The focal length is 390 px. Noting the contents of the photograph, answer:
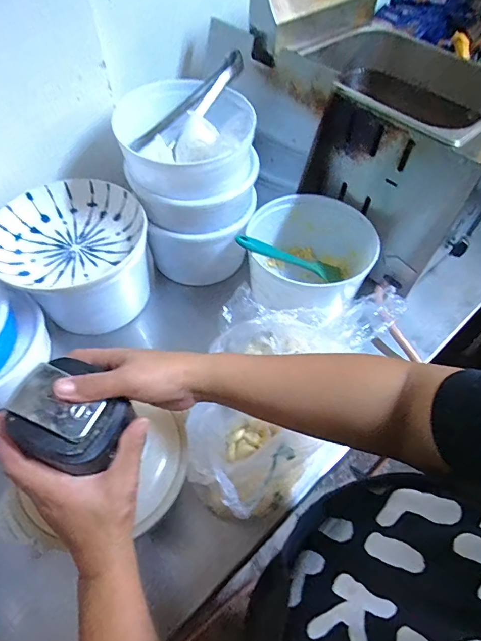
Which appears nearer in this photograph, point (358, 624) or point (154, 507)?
point (358, 624)

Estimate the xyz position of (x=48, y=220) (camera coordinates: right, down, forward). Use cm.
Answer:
(-30.4, -15.8, 62.7)

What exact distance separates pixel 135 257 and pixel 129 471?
1.121 ft

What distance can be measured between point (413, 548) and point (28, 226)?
63.8 centimetres

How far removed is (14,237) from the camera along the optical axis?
597 millimetres

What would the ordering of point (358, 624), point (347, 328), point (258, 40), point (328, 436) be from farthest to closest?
point (258, 40) > point (347, 328) > point (328, 436) > point (358, 624)

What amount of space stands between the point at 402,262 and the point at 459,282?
154 millimetres

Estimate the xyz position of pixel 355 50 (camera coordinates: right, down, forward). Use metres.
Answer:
(0.210, -0.491, 0.721)

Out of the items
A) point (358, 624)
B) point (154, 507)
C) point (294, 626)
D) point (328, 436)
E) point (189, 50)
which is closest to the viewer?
point (358, 624)

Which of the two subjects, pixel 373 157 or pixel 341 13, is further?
pixel 341 13

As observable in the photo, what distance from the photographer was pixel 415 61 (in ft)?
2.37

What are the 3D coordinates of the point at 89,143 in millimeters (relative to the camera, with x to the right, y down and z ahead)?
(-234, -274, 614)

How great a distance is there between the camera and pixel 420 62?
719 mm

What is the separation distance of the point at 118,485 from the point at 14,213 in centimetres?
46.5

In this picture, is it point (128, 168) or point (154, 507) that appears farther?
point (128, 168)

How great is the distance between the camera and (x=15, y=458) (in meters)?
0.32

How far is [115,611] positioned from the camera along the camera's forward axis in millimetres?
308

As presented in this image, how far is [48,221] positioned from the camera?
62.6 centimetres

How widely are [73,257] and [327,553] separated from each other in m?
0.51

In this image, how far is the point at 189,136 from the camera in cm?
57.4

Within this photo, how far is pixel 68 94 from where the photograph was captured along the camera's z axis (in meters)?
0.59

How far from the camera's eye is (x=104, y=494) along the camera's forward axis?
33.9 centimetres

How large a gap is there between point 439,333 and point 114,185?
0.61m
